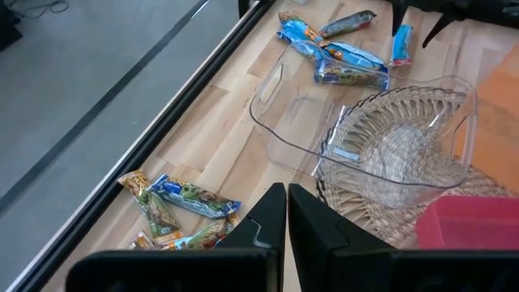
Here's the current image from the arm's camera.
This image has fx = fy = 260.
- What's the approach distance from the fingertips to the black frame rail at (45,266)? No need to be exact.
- Close to 17 centimetres.
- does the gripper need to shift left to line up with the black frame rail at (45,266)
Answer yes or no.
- Yes
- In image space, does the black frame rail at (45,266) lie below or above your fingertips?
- The black frame rail at (45,266) appears below the fingertips in the 2D image.
